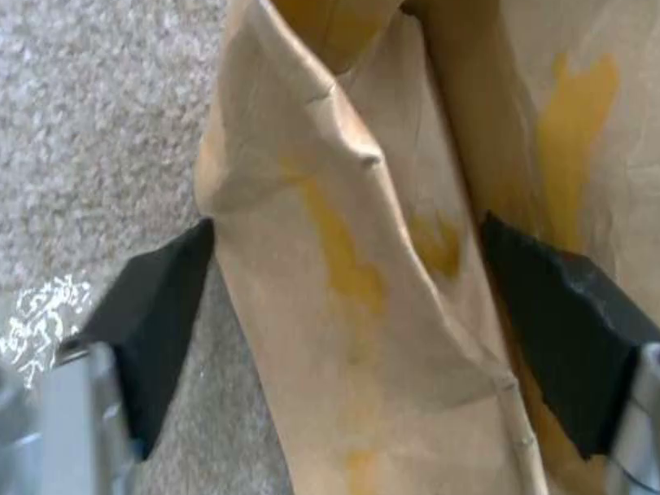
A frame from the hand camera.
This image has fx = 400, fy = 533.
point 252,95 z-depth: 8.6 cm
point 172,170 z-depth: 12.5 cm
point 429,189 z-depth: 14.4 cm
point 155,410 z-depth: 8.6 cm
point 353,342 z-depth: 12.3 cm
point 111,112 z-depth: 12.1 cm
